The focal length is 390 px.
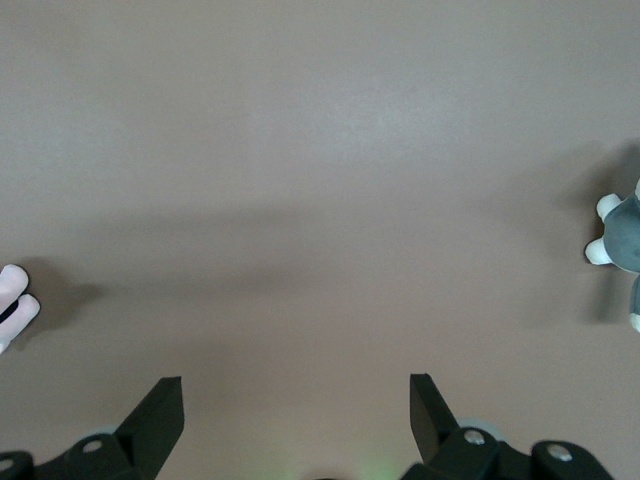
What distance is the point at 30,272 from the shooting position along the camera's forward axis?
61.4 cm

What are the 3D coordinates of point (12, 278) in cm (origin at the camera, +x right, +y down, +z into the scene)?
(-47.4, 5.6, 58.6)

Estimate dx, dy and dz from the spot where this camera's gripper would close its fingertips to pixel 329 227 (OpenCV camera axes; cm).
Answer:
(2.2, -8.2, 44.1)

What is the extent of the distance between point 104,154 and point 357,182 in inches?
15.11

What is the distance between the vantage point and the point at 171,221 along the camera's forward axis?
0.600 metres

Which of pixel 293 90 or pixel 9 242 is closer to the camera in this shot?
pixel 293 90

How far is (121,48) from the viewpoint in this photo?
548 mm

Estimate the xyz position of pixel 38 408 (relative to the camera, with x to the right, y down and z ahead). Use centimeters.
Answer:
(-49.2, 28.9, 66.4)

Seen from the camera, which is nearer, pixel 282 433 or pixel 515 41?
pixel 515 41

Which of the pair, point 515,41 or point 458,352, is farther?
point 458,352

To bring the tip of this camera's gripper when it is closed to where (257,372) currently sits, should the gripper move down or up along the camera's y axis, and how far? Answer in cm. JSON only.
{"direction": "down", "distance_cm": 16.2}

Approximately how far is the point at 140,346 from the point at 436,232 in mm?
520

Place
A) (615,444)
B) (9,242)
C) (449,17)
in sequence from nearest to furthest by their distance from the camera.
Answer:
(449,17) → (9,242) → (615,444)

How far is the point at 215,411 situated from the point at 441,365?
1.305 ft

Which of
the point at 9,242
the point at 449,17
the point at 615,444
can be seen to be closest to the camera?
the point at 449,17

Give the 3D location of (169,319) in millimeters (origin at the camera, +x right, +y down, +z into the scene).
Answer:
(-251, 128, 634)

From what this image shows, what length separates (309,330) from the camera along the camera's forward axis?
0.640 metres

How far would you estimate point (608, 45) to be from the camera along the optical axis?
1.809ft

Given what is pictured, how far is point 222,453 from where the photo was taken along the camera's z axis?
2.255ft

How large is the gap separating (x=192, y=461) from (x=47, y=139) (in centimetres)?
58.8

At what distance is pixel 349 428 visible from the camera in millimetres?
679

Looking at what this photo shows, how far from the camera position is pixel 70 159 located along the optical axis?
1.899ft

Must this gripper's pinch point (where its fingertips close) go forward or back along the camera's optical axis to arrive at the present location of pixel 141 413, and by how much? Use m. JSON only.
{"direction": "back", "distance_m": 0.043}

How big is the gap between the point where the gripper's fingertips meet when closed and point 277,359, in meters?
0.510

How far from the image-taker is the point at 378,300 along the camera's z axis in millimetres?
630

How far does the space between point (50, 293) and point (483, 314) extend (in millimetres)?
709

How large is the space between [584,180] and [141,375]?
0.784 m
